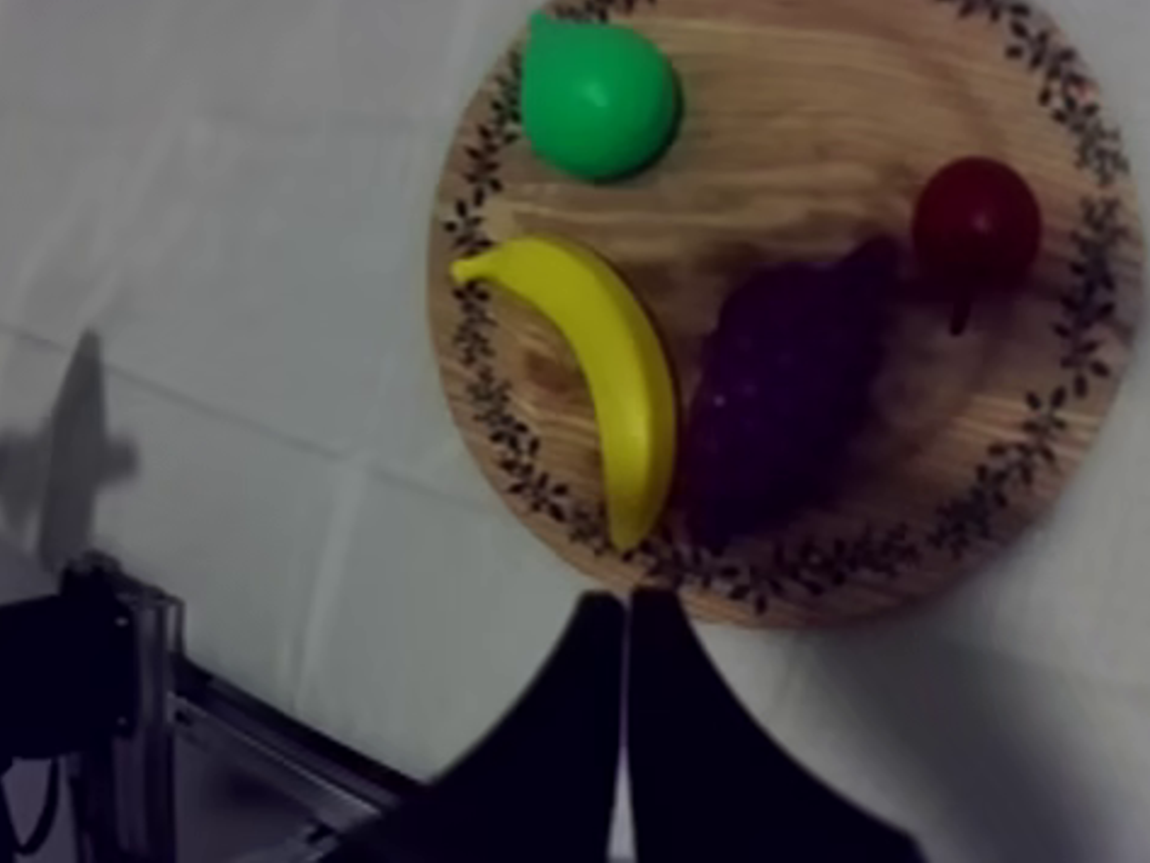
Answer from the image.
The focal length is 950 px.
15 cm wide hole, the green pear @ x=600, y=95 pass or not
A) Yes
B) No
A
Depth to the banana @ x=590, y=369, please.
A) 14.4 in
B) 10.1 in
A
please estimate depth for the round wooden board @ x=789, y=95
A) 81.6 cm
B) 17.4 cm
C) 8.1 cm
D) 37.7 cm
D
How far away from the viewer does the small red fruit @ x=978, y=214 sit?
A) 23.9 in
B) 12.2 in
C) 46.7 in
B
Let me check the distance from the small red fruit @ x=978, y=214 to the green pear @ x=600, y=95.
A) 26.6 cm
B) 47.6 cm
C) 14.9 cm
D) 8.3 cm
C
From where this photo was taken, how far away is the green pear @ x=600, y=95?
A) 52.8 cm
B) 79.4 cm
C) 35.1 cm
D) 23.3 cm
C
